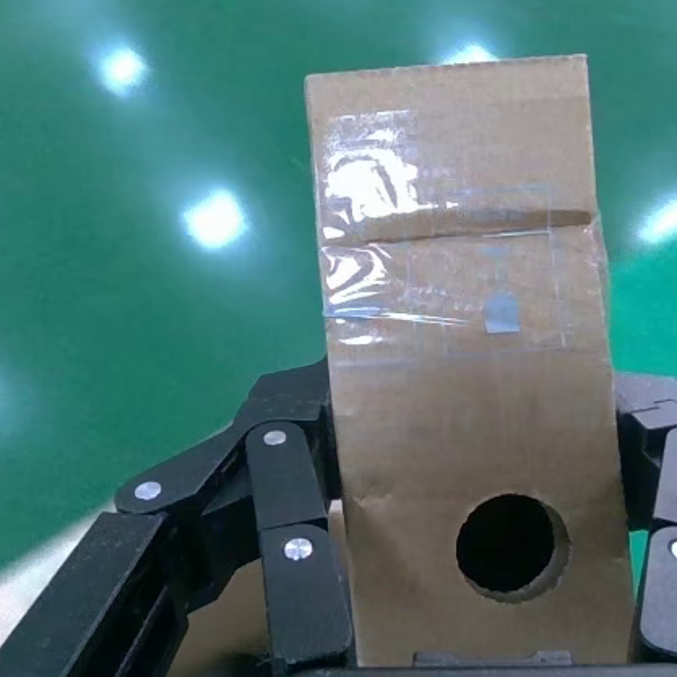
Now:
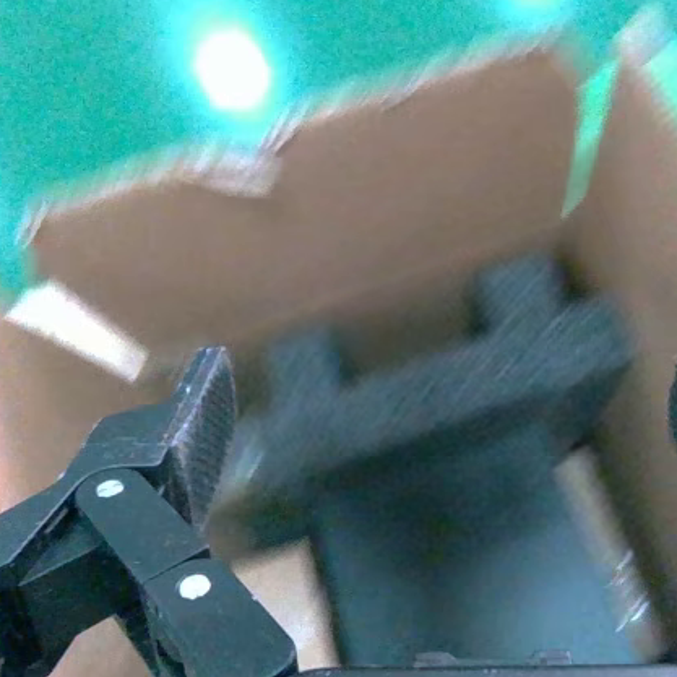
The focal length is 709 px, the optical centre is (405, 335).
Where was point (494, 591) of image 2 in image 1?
out of view
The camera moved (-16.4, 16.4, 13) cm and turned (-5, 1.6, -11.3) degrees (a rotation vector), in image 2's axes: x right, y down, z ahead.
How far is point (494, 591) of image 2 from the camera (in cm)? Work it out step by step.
In image 1: out of view, so can't triangulate
Depth by eye ≈ 39.7 cm
